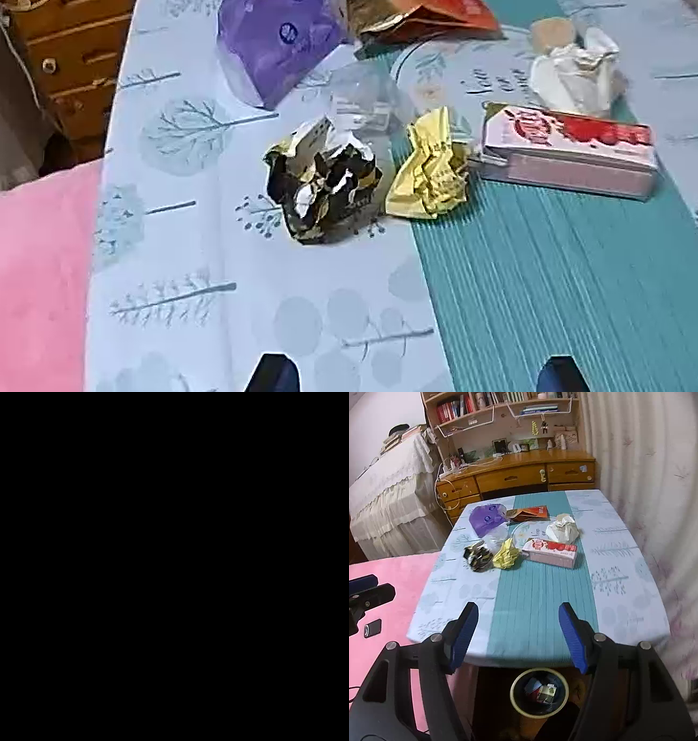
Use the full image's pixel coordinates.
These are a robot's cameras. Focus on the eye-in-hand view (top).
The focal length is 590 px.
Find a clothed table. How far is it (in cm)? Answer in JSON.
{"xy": [198, 301], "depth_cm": 41.4}
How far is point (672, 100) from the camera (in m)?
0.549
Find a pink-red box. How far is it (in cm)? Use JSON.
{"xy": [568, 150], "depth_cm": 44.8}
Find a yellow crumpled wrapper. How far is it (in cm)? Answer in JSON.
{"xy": [433, 170], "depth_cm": 43.5}
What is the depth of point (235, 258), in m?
0.435
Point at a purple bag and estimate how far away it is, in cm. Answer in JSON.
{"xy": [279, 33], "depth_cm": 51.2}
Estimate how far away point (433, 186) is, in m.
0.435
